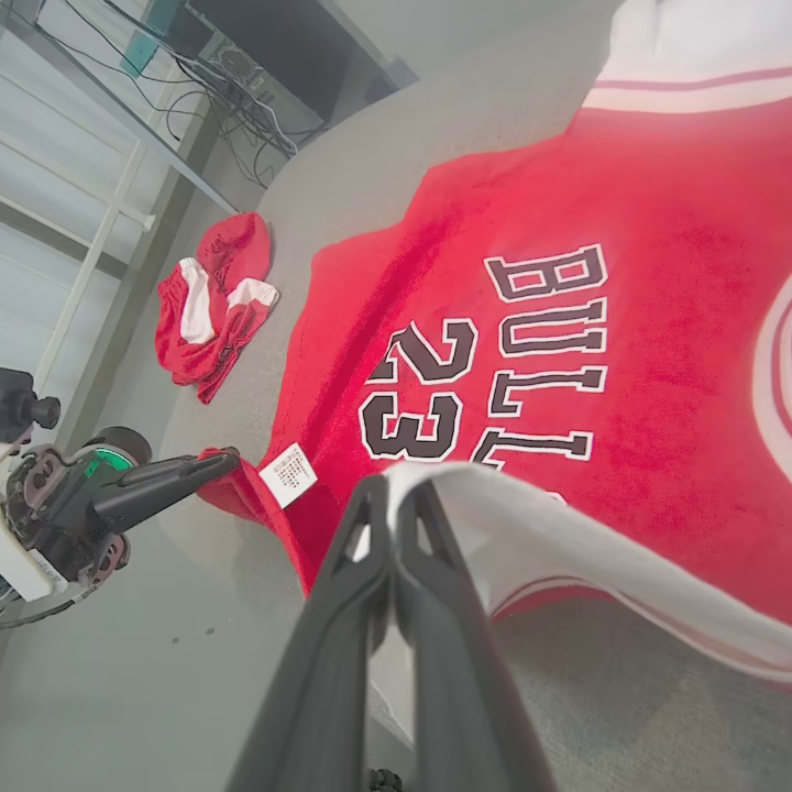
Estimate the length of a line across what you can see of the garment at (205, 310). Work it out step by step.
Physical size ≈ 17.9 cm
Edges: (167, 368), (264, 224)
Size in the image = √((264 - 167)² + (368 - 224)²) = 174 px
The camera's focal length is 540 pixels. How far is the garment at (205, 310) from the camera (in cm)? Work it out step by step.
Distance from the camera = focal length · physical size / size in the image = 540 · 17.9 / 174 = 55.6 cm
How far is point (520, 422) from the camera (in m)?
0.255
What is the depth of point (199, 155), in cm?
162.3
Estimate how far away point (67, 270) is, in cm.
170.3
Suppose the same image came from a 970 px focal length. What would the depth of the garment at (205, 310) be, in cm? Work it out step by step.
Distance from the camera = focal length · physical size / size in the image = 970 · 17.9 / 174 = 99.8 cm
